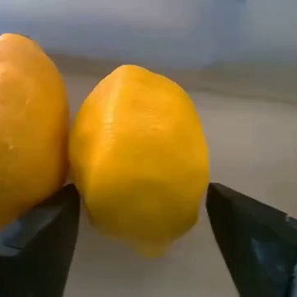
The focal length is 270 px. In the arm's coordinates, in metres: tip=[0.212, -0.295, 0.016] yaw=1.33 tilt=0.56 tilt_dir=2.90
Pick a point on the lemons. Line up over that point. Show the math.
Lemons: at (138, 157)
Going straight down, the gripper lands at: (148, 195)
Offset right in the image ≈ -0.005 m
Offset up in the image ≈ 0.011 m
Image right, in the arm's axes = (cos(yaw), sin(yaw)) = (cos(1.33), sin(1.33)) = (0.238, 0.971)
Image up, in the arm's axes = (-sin(yaw), cos(yaw)) = (-0.971, 0.238)
Move = offset right · image right + offset up · image up = -0.005 · (0.238, 0.971) + 0.011 · (-0.971, 0.238) = (-0.012, -0.002) m
Target = tip + move = (0.212, -0.295) + (-0.012, -0.002) = (0.200, -0.297) m
Length of the move = √((-0.012)² + (-0.002)²) = 0.012 m
Lined up before the move (within 0.02 m)? 0.012 < 0.02, so yes
